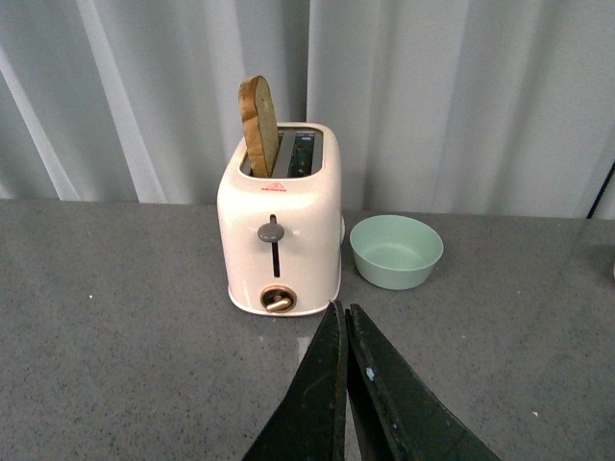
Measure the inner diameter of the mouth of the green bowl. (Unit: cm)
11.9 cm
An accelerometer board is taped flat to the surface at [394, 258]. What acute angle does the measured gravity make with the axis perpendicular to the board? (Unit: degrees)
7°
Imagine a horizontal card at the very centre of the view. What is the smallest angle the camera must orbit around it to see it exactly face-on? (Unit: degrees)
58°
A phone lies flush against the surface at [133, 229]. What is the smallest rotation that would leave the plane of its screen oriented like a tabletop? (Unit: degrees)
0°
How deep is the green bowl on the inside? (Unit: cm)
4.5 cm
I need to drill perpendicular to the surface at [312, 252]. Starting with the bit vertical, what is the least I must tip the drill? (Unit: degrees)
89°
